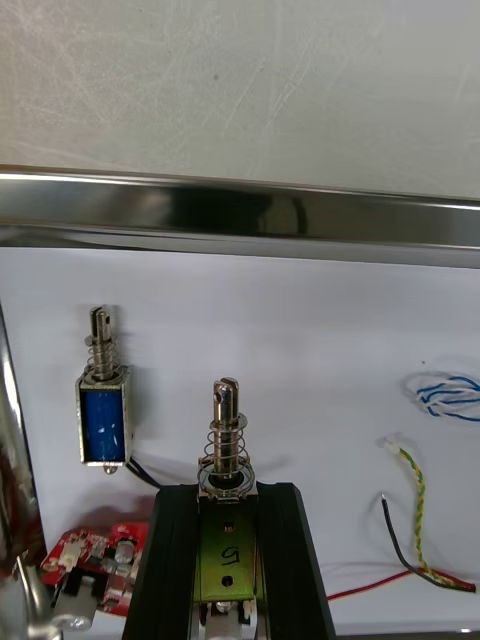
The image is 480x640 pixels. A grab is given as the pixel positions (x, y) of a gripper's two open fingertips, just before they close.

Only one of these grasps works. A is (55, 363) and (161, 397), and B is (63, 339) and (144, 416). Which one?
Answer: A

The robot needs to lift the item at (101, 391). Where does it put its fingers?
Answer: [[46, 381], [165, 379]]

